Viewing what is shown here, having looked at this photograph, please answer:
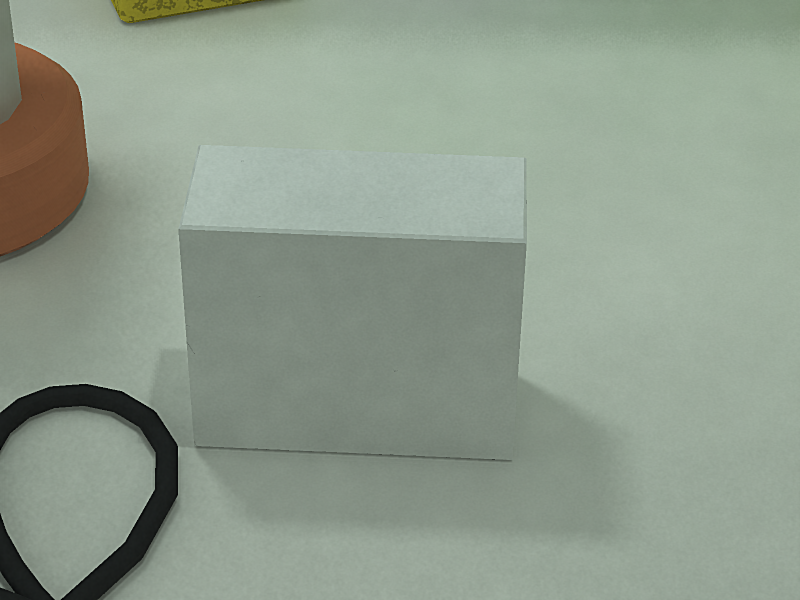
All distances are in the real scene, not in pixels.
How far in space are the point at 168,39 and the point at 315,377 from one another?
22.7 centimetres

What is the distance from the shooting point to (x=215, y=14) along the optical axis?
70.6 cm

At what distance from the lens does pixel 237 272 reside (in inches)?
19.09

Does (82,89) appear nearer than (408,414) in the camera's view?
No

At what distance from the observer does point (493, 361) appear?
0.499 meters

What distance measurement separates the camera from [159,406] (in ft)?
1.760

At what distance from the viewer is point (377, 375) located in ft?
1.652

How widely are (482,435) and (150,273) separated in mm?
128

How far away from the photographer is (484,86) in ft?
2.197

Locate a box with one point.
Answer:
(354,300)

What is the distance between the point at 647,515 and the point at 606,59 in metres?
0.229

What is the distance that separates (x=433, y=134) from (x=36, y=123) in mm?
136

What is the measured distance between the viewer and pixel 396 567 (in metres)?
0.489

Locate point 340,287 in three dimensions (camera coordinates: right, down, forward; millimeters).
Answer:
(-15, -3, 486)

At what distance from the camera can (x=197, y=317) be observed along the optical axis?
49.5cm

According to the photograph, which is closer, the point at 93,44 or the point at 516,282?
the point at 516,282

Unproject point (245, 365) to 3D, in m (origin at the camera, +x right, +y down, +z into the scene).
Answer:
(-0.040, 0.017, 0.504)
